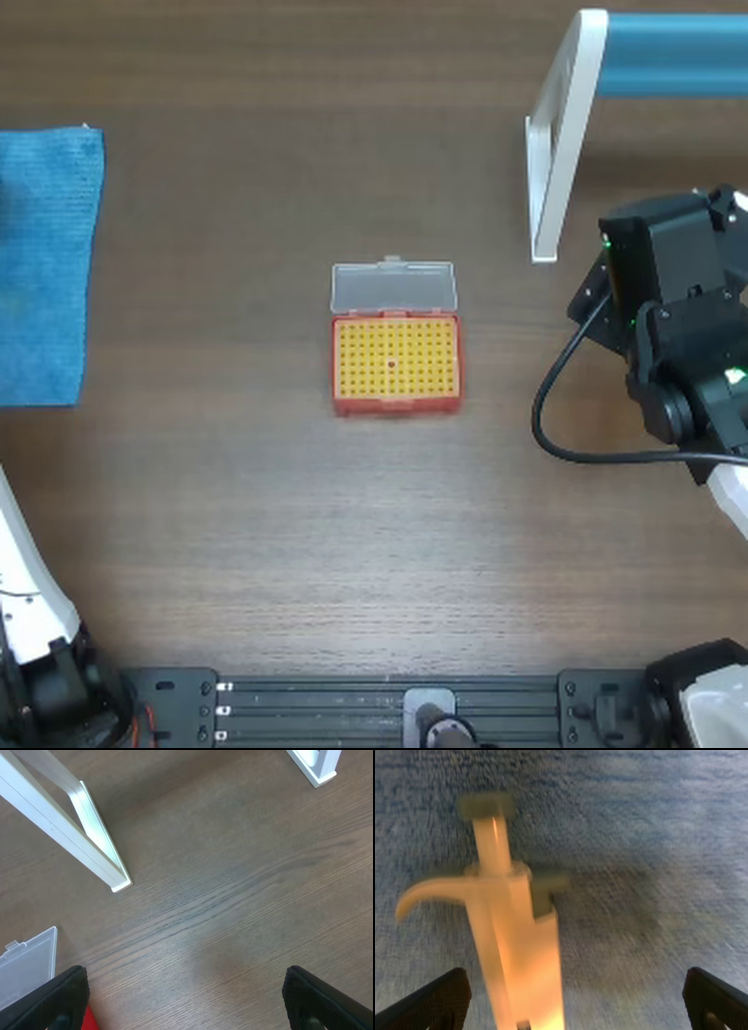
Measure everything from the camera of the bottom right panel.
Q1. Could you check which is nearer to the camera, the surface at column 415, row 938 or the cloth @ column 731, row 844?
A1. the cloth @ column 731, row 844

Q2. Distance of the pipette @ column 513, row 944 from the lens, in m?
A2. around 0.10 m

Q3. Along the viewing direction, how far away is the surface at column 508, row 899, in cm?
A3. around 9 cm

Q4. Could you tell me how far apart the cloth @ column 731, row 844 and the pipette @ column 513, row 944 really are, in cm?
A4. around 9 cm

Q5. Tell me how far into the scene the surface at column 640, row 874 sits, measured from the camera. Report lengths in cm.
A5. around 11 cm

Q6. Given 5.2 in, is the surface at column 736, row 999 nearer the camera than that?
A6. yes

